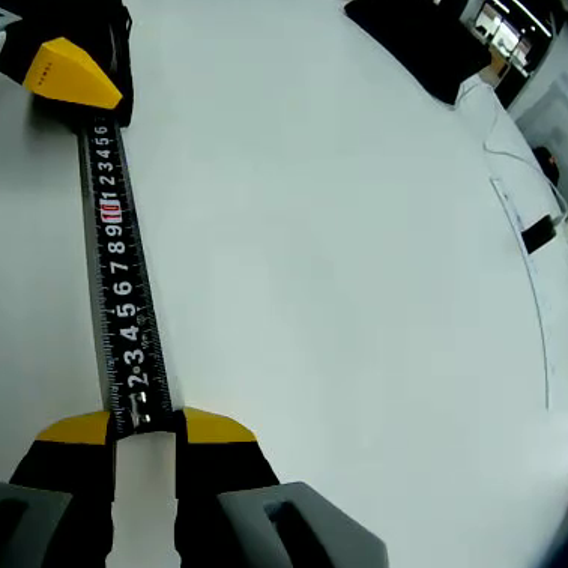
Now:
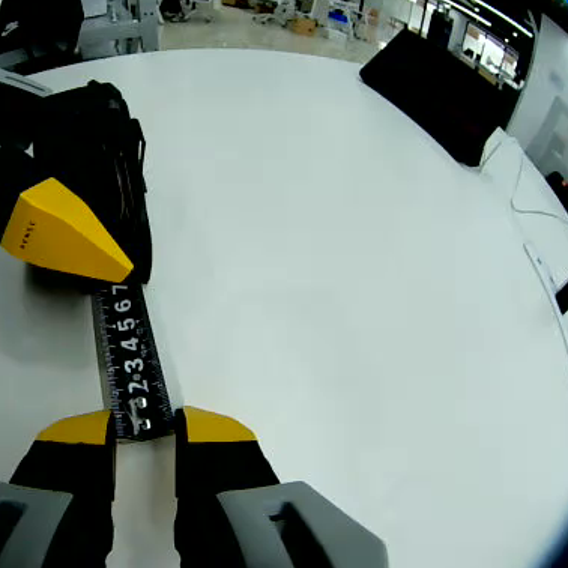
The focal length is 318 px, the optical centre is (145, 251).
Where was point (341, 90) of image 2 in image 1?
[327, 24]
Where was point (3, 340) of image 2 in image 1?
[2, 182]
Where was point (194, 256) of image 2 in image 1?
[170, 118]
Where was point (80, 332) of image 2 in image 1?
[69, 171]
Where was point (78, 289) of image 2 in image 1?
[70, 139]
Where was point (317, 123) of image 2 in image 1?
[293, 39]
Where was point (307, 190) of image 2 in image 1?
[274, 83]
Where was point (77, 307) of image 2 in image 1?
[68, 152]
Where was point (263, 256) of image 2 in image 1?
[229, 123]
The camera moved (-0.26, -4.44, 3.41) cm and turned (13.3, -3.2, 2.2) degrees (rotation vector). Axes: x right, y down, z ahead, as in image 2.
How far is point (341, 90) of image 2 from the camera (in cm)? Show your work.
In image 1: (327, 24)
Lens distortion: too large to triangulate
Depth by eye ~ 32.2 cm
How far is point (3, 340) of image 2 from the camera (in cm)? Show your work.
In image 1: (2, 182)
Lens distortion: too large to triangulate
Depth by eye ~ 15.5 cm
